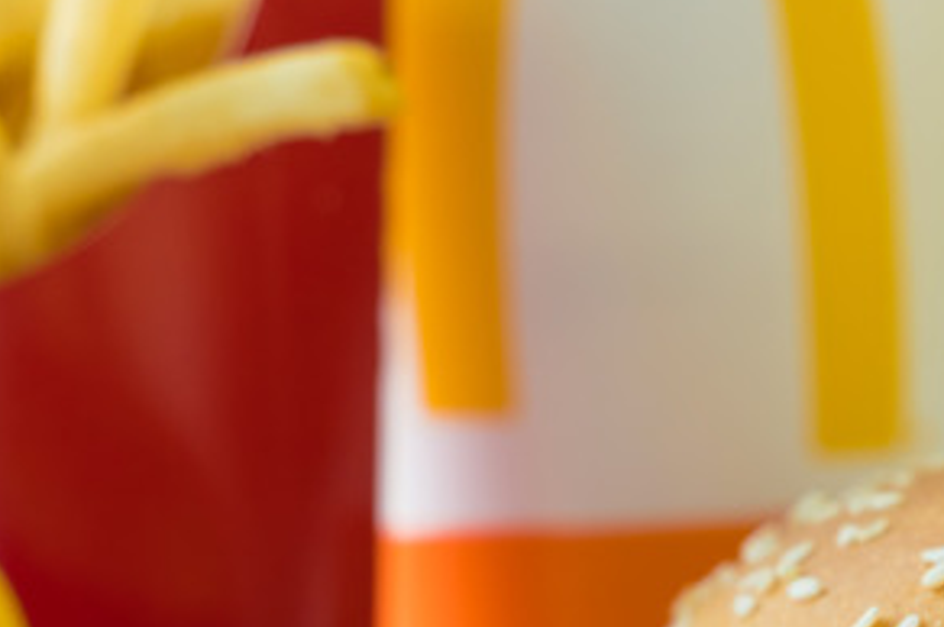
the golden brown fry seen at [192, 130] depth estimate (mm): 389
